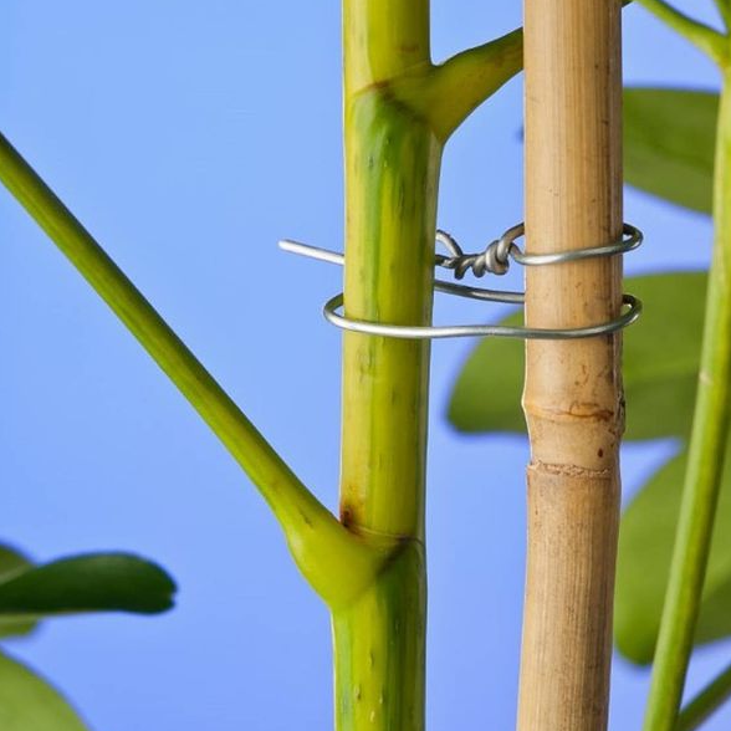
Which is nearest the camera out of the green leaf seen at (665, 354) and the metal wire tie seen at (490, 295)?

the metal wire tie

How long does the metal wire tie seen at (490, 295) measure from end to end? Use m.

0.043 meters

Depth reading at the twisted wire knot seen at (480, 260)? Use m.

0.279 meters

